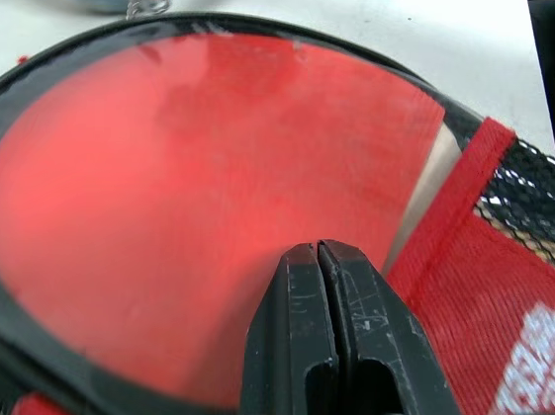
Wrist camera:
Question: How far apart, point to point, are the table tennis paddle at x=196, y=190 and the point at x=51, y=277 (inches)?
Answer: 1.8 inches

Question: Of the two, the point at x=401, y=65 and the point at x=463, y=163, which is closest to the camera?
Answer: the point at x=463, y=163

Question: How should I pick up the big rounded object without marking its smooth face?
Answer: Hold it gently by its edge and avoid scraping the face with the hard gripper tips.

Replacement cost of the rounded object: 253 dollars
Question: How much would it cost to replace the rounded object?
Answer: 253 dollars

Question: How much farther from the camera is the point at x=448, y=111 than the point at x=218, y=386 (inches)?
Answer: 2.4 inches

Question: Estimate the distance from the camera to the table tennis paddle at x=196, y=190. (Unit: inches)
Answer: 4.7 inches

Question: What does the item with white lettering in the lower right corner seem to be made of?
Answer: It seems to be made of woven fabric.

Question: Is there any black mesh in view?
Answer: Yes, on the right.

